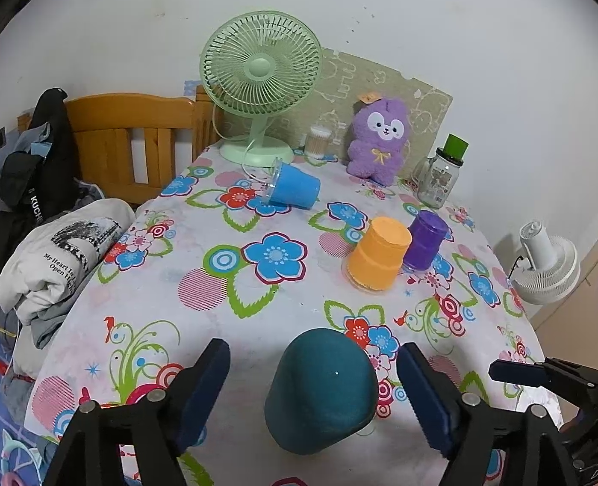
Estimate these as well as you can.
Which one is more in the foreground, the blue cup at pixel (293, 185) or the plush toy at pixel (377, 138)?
blue cup
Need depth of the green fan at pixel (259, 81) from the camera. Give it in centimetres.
38.9
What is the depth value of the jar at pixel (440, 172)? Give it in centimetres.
53.6
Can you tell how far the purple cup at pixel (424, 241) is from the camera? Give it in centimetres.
34.8
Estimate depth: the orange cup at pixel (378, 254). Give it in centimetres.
29.1
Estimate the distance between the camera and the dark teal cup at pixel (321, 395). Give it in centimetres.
11.0
